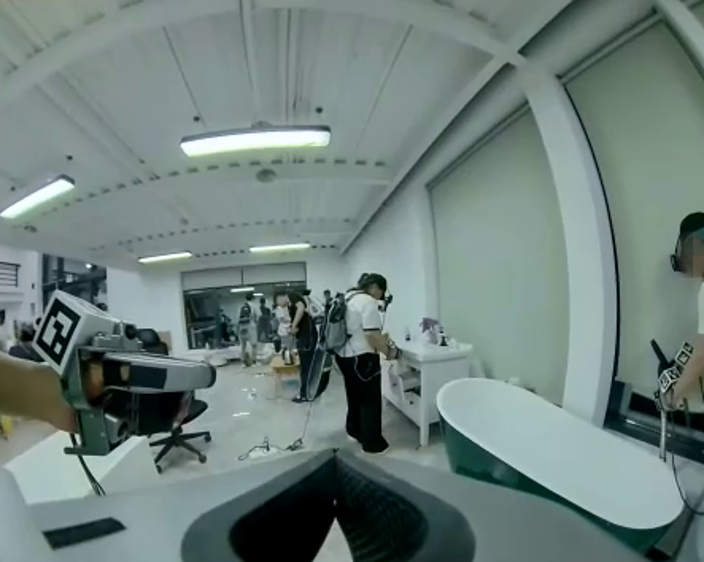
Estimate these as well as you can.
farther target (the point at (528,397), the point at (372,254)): point at (372,254)
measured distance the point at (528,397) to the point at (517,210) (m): 1.33
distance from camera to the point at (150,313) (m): 4.11
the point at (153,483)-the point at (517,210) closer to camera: point at (153,483)
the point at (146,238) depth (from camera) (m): 3.91
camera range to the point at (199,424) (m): 2.06
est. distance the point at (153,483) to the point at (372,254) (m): 4.18
